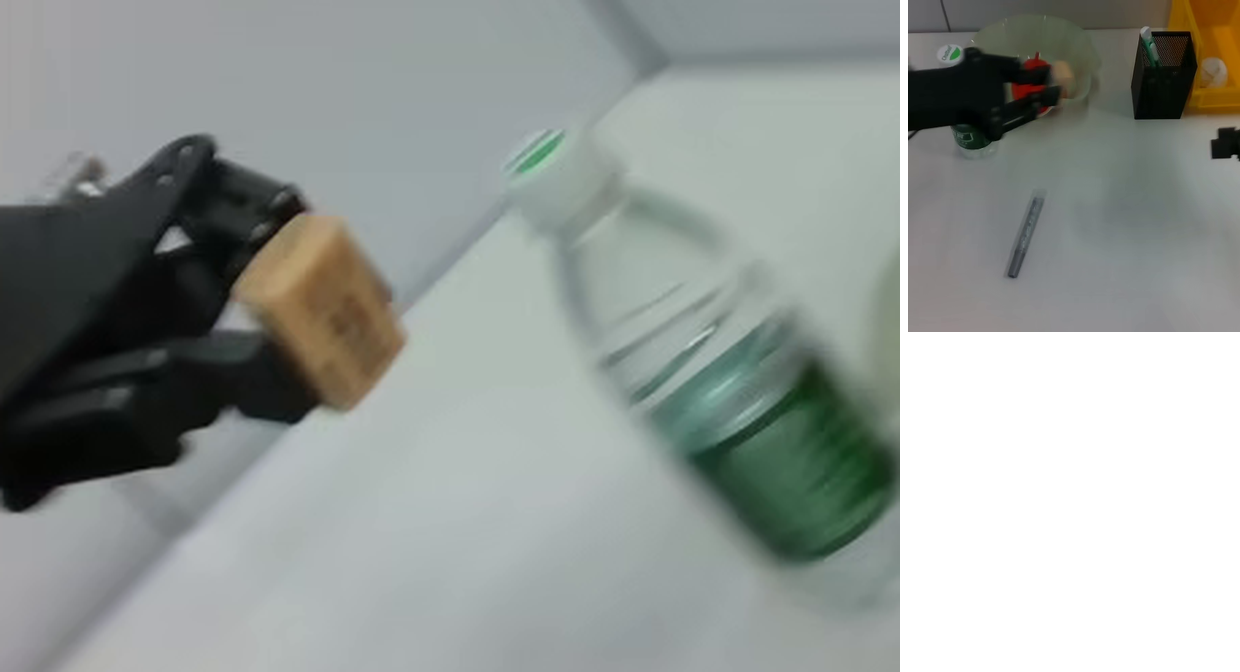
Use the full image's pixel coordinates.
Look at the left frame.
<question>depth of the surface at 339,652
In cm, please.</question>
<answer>That's 71.5 centimetres.</answer>
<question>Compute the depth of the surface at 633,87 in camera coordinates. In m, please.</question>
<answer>Approximately 1.007 metres.</answer>
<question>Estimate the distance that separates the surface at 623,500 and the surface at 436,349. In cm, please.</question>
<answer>Close to 26.4 centimetres.</answer>
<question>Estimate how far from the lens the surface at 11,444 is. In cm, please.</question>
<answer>About 40.8 centimetres.</answer>
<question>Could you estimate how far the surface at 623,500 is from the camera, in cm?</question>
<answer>Roughly 65.0 centimetres.</answer>
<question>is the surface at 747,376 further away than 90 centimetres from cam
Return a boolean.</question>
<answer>false</answer>
